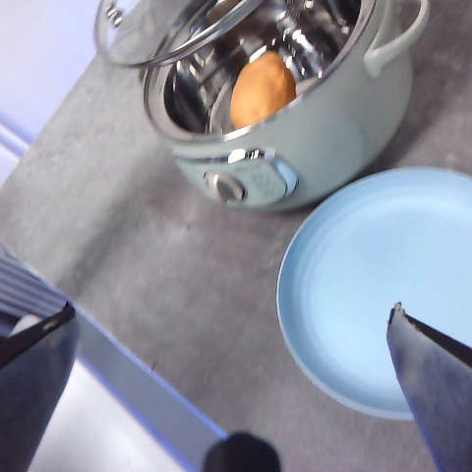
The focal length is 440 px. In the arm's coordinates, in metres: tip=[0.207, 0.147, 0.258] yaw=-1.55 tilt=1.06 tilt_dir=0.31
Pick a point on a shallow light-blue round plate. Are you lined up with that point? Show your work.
Shallow light-blue round plate: pixel (429, 238)
Going straight down, the gripper lands at: (393, 455)
Gap right in the image ≈ 0.064 m
Gap up in the image ≈ 0.157 m
Image right, in the arm's axes = (cos(yaw), sin(yaw)) = (cos(-1.55), sin(-1.55)) = (0.021, -1.000)
Image up, in the arm's axes = (-sin(yaw), cos(yaw)) = (1.000, 0.021)
Move = gap right × image right + gap up × image up = 0.064 × (0.021, -1.000) + 0.157 × (1.000, 0.021) = (0.158, -0.061) m
New position = tip + move = (0.207, 0.147) + (0.158, -0.061) = (0.365, 0.086) m
Distance to move = √(0.158² + (-0.061)²) = 0.169 m
Lined up (within 0.02 m)? 0.169 ≥ 0.02, so no
